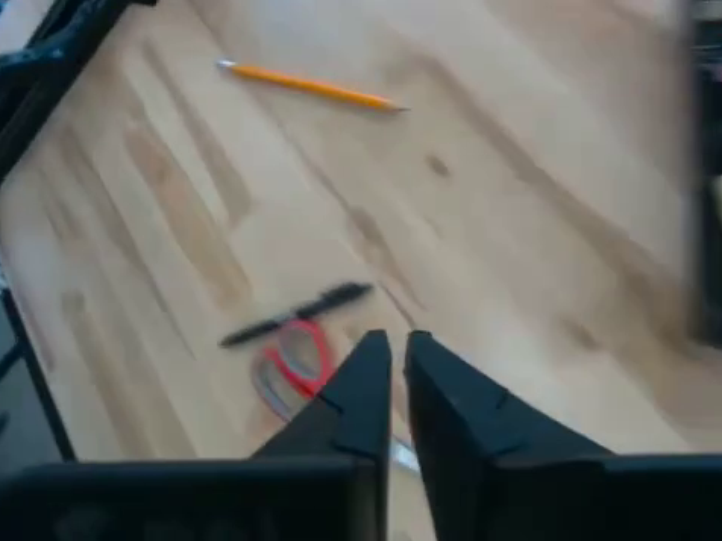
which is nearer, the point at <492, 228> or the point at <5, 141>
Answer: point at <492, 228>
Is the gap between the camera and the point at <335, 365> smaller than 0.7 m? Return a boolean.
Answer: True
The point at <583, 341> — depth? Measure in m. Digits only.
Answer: 0.292
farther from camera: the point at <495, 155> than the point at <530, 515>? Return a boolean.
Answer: True
